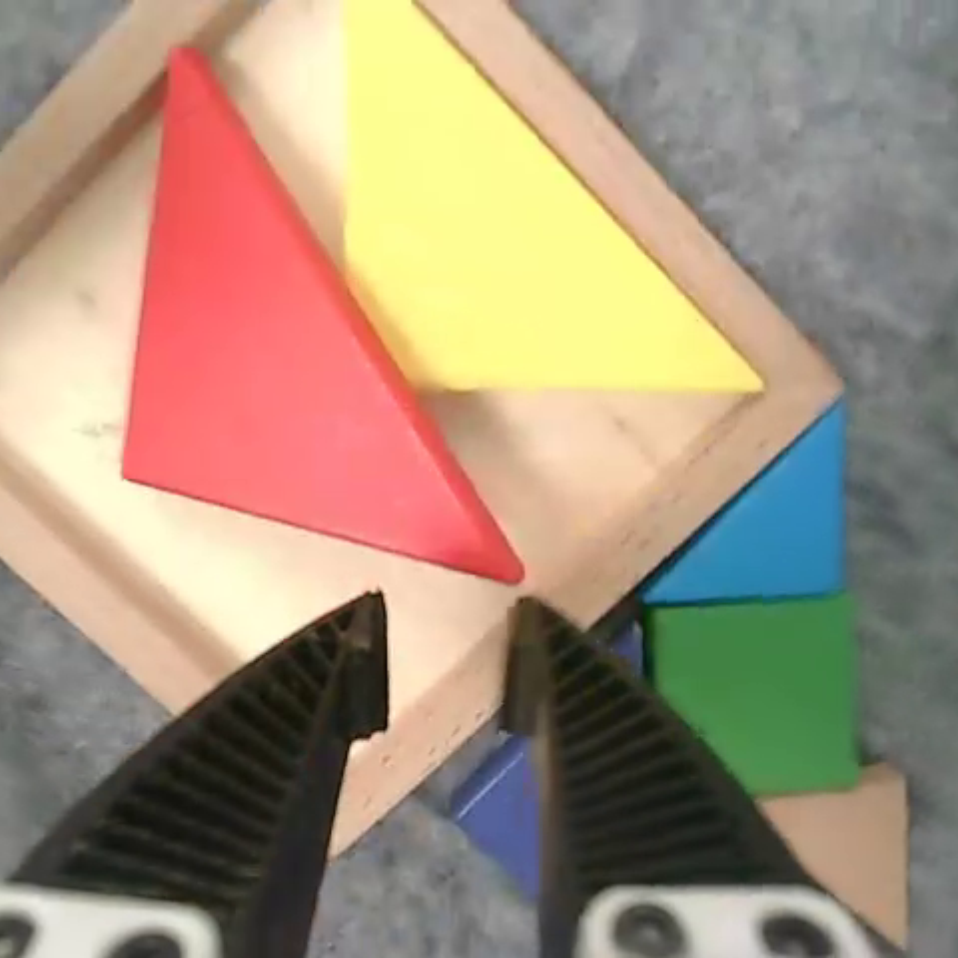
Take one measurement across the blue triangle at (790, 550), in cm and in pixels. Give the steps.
True size ≈ 2.3 cm
Edge pixels: (739, 496), (829, 592)
Apparent size = √((829 - 739)² + (592 - 496)²) = 132 px
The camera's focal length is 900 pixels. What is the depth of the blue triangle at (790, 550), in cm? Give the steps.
Depth = focal length × true size / apparent size = 900 × 2.3 / 132 = 15.7 cm
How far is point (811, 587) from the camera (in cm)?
15.6
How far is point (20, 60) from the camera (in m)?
0.150
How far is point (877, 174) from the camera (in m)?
0.153
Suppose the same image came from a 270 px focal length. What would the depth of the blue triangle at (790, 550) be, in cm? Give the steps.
Depth = focal length × true size / apparent size = 270 × 2.3 / 132 = 4.7 cm
